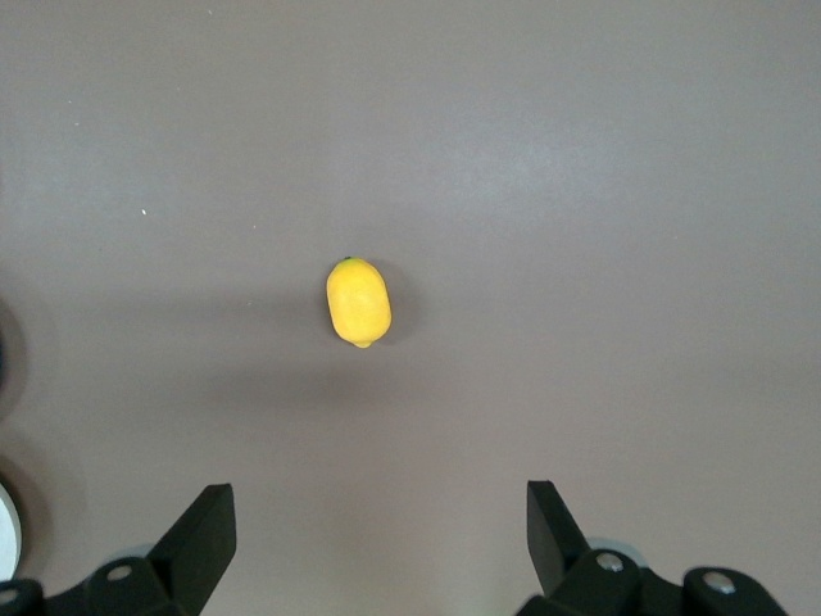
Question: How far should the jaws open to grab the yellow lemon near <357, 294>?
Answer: 0.056 m

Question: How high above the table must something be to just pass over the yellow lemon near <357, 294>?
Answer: 0.057 m

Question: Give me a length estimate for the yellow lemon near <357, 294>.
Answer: 0.088 m

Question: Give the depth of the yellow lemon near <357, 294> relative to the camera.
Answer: 0.476 m

